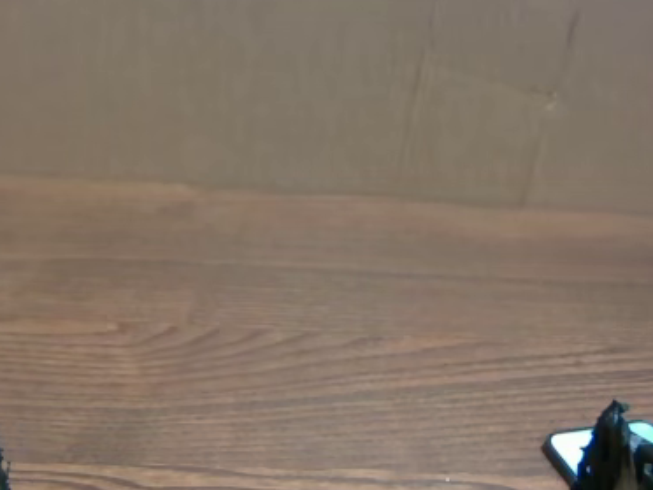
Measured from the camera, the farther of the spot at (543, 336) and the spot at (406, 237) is the spot at (406, 237).
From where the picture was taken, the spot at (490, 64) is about 59.0 centimetres away.
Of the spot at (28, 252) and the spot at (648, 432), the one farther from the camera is the spot at (28, 252).
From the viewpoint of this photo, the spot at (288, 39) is 55.3 centimetres away.
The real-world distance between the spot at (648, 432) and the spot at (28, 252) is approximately 45.5 centimetres.
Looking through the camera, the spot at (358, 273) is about 48.1 centimetres away.
